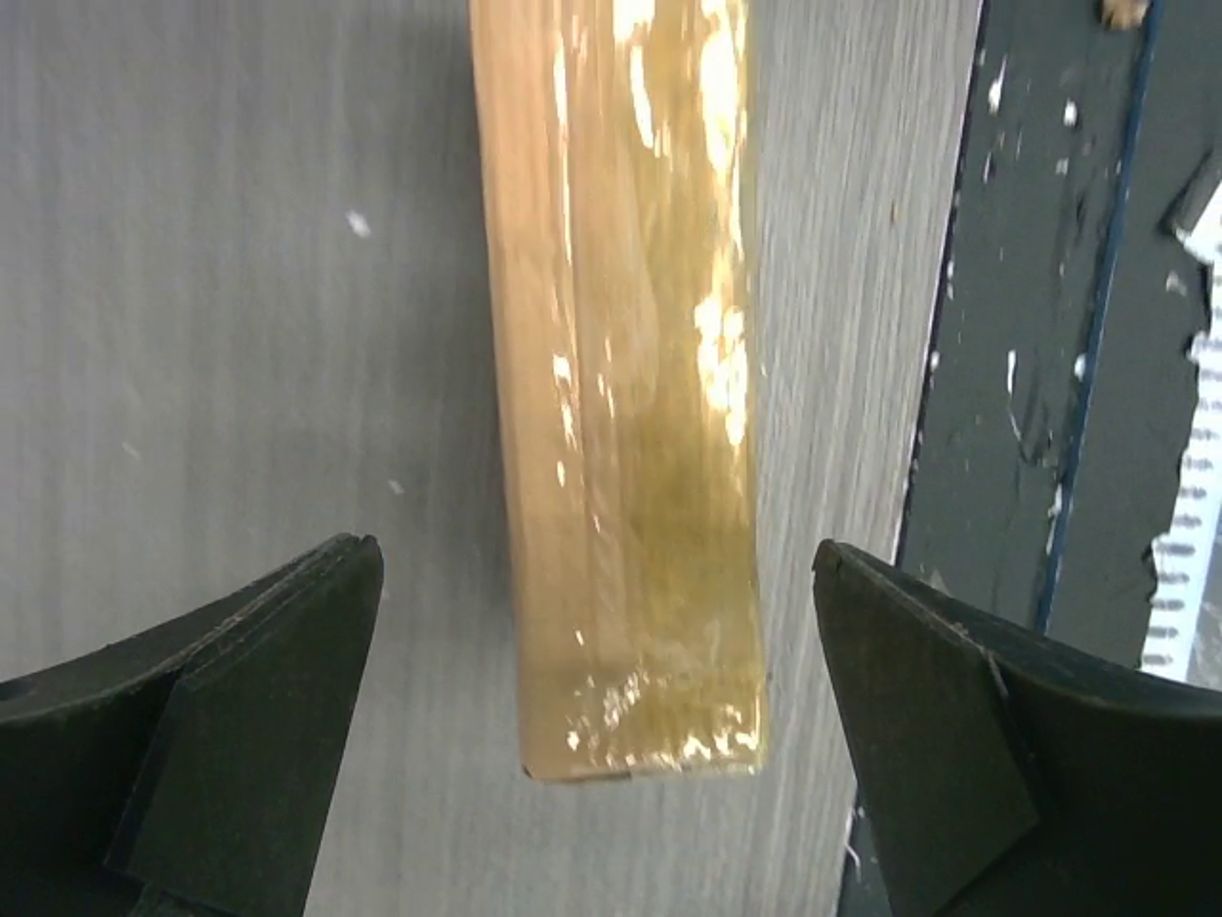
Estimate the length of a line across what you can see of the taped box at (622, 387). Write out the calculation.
Real span ≈ 5.1 cm
Opposite edges: (498, 391), (756, 383)
Apparent span = √((756 − 498)² + (391 − 383)²) = 258 px
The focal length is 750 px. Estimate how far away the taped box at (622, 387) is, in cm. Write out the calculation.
Distance = focal length × real span ÷ apparent span = 750 × 5.1 ÷ 258 = 14.8 cm
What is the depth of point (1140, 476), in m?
0.272
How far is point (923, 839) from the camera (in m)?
0.099
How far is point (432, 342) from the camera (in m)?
0.231
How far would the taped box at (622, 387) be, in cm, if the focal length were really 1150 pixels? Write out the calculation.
Distance = focal length × real span ÷ apparent span = 1150 × 5.1 ÷ 258 = 22.7 cm
